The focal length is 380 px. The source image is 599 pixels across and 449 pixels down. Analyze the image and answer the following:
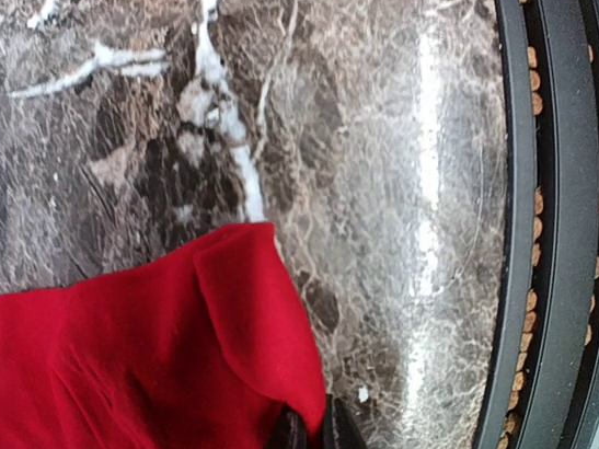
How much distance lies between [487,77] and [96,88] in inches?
5.08

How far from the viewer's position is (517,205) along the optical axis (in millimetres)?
104

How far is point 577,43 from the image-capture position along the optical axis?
0.099 meters

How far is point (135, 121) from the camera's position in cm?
10.9

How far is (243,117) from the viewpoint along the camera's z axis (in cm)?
10.7

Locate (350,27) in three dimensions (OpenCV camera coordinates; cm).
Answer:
(1.6, -6.1, 10.5)

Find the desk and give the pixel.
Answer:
[382, 115]

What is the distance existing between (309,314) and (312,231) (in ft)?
0.081

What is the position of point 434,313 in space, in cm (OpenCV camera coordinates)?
(4.1, 2.7, 10.7)

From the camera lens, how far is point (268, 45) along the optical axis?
0.106m

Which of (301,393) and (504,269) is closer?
(301,393)

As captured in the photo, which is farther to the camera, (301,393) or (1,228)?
(1,228)

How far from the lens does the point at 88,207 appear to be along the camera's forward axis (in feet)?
0.365

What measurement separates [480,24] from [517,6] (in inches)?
0.77

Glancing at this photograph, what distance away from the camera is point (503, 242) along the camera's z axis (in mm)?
105

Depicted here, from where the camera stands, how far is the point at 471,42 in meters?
0.103

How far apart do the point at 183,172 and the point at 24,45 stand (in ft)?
0.307
